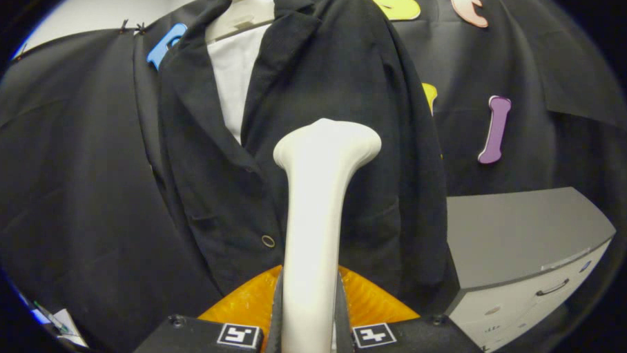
Depth-wise, how much farther is pixel (x=427, y=196) than pixel (x=371, y=83)? No need to be exact. Write numbers in words.
=> forty-two millimetres
Find the depth of pixel (x=351, y=194). No need to be exact. Write numbers in words.
=> two hundred seventy-one millimetres
Distance of pixel (x=165, y=290) from camera < 600 millimetres?
=> no
is pixel (x=219, y=43) further away than 600 millimetres from cam
=> no
